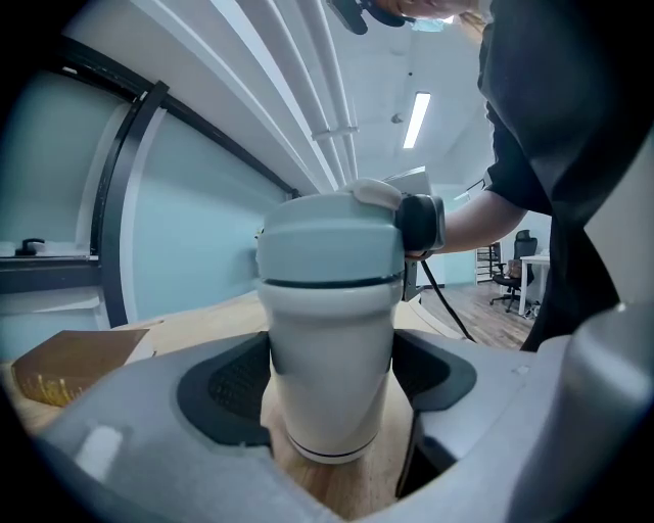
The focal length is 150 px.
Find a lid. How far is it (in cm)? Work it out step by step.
Location: (341, 237)
Endpoints: (328, 194), (331, 285)
Span in the image = √((331 - 328)² + (285 - 194)²) = 91 px
Physical span ≈ 3.4 cm
Distance = focal length × physical span / span in the image = 150 × 3.4 / 91 = 5.6 cm
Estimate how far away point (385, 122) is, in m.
2.072
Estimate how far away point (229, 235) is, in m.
1.005
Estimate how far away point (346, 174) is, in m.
2.200
